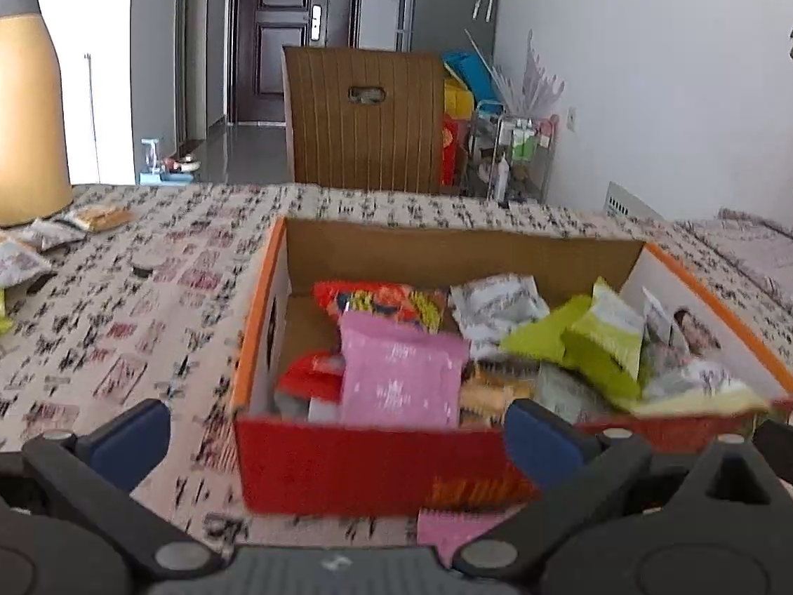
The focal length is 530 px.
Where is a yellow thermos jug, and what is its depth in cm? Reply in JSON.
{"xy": [6, 69], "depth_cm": 47.1}
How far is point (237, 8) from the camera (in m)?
4.226
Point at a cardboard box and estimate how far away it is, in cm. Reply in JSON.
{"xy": [299, 468], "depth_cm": 21.8}
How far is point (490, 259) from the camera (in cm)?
42.3
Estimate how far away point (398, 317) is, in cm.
35.8
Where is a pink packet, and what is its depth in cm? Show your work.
Position in the image: (401, 370)
Opposite edges: (344, 367), (461, 373)
Size in pixels = sqrt((461 - 344)^2 + (373 - 367)^2) = 117 px
True size: about 6.2 cm
Depth = focal length * true size / size in pixels = 530 * 6.2 / 117 = 28.1 cm
